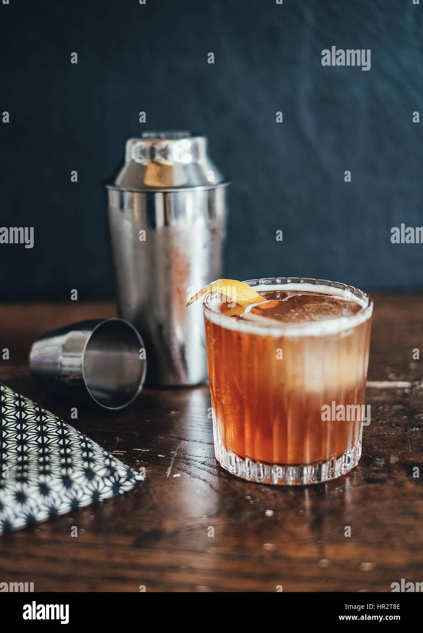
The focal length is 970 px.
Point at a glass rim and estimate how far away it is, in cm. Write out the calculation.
Pixel: (299, 326)
Edges: (204, 315), (372, 308)
Size in the image = sqrt((372 - 204)^2 + (315 - 308)^2) = 168 px
Actual size: about 9.0 cm
Depth = focal length * actual size / size in the image = 970 * 9.0 / 168 = 52.0 cm
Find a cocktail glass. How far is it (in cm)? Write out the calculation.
Pixel: (289, 386)
Edges: (281, 483), (296, 278)
Size in the image = sqrt((296 - 281)^2 + (483 - 278)^2) = 206 px
Actual size: about 11.0 cm
Depth = focal length * actual size / size in the image = 970 * 11.0 / 206 = 51.8 cm
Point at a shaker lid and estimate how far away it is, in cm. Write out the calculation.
Pixel: (167, 162)
Edges: (124, 164), (211, 162)
Size in the image = sqrt((211 - 124)^2 + (164 - 162)^2) = 87 px
Actual size: about 5.7 cm
Depth = focal length * actual size / size in the image = 970 * 5.7 / 87 = 63.6 cm
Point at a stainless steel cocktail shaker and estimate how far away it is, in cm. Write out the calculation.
Pixel: (167, 247)
Edges: (166, 133), (170, 384)
Size in the image = sqrt((170 - 166)^2 + (384 - 133)^2) = 251 px
Actual size: about 16.6 cm
Depth = focal length * actual size / size in the image = 970 * 16.6 / 251 = 64.2 cm
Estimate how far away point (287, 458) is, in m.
0.52
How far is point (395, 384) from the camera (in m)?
0.65
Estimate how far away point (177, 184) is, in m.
0.63
